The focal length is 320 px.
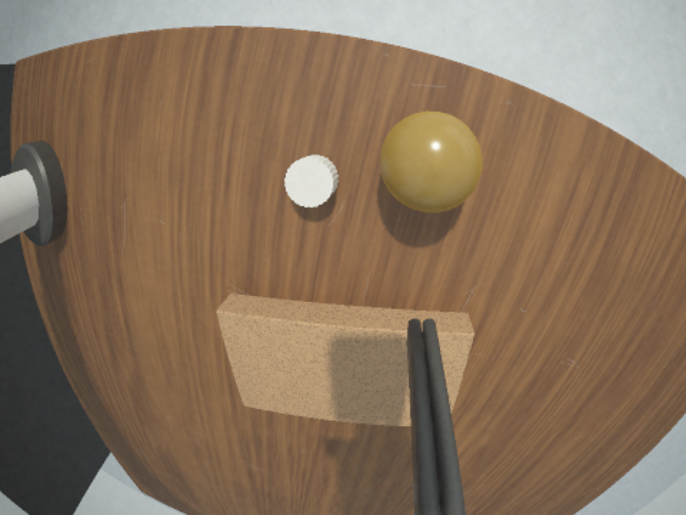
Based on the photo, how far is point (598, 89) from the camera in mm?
661

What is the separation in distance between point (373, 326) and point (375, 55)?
0.135 metres

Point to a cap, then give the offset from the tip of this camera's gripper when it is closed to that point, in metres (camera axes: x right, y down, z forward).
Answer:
(312, 180), offset (-0.042, -0.062, 0.036)

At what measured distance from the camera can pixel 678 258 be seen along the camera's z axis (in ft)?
0.431

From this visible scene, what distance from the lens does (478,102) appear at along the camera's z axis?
0.128 m

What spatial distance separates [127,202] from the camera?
0.596ft

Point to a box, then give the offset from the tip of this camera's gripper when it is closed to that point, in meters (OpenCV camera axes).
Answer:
(333, 356), offset (-0.033, 0.029, 0.065)

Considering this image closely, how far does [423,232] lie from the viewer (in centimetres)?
15.9

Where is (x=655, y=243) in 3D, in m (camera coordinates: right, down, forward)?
(0.199, -0.009, 0.133)

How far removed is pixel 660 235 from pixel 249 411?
1.112 ft

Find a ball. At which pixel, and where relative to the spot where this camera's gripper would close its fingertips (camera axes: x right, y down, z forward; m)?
(430, 162), offset (0.003, -0.060, -0.003)

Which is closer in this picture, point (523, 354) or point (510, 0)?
point (523, 354)

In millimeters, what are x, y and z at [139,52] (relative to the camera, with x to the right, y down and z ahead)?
(-130, -123, 140)

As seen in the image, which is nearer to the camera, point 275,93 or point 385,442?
point 275,93

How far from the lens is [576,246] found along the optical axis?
0.146m

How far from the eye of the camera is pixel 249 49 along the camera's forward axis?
0.134m

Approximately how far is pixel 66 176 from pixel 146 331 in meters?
0.143

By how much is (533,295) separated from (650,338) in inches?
5.28

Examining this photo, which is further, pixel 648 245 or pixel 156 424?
pixel 156 424

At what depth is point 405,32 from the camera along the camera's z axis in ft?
2.383
